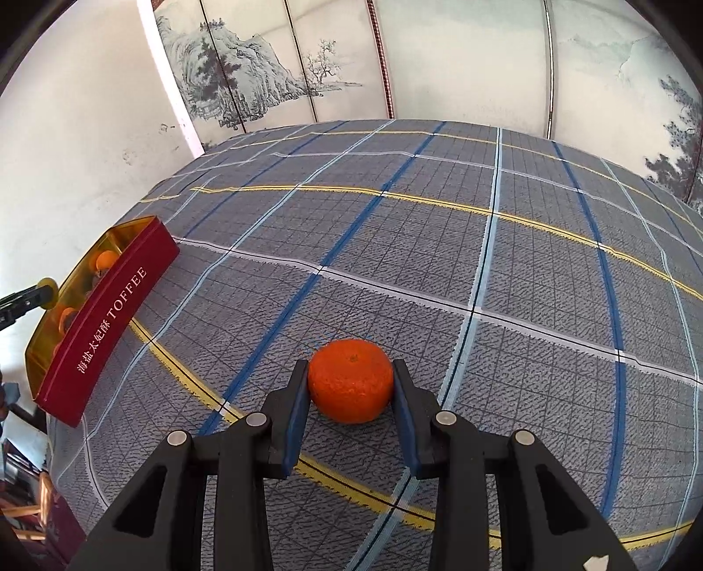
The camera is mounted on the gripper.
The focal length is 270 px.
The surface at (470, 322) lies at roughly fourteen centimetres from the camera.
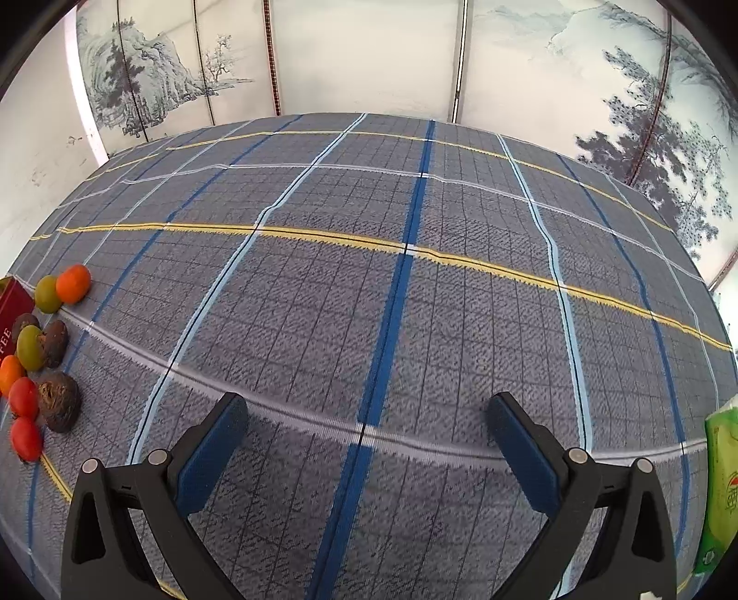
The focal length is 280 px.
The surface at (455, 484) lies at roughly nine centimetres from the camera.
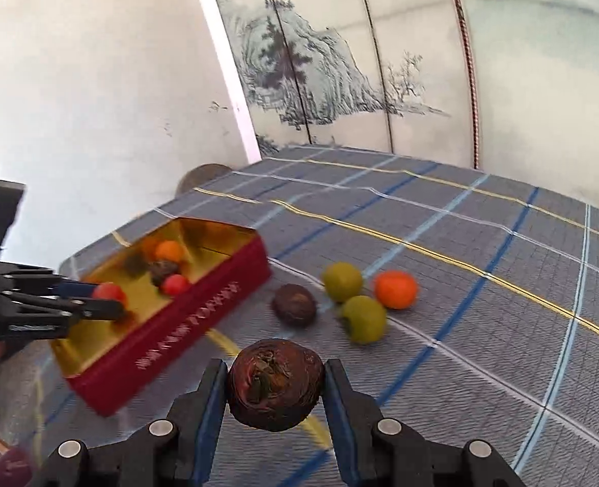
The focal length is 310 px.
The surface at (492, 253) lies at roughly thirty centimetres from the camera.
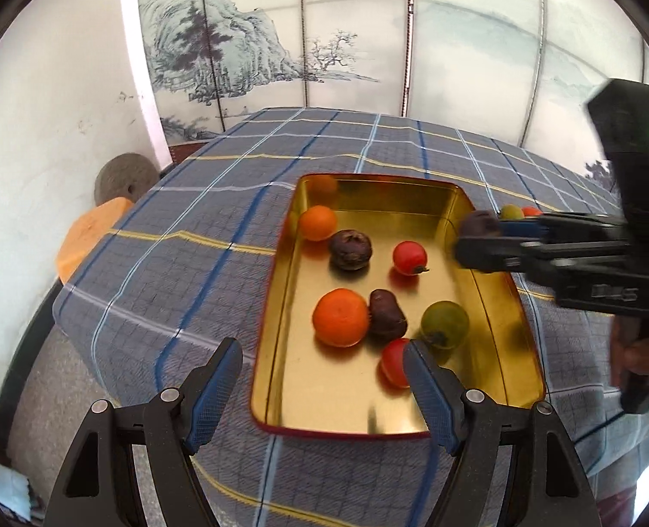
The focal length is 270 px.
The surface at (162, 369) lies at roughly sixteen centimetres from the camera.
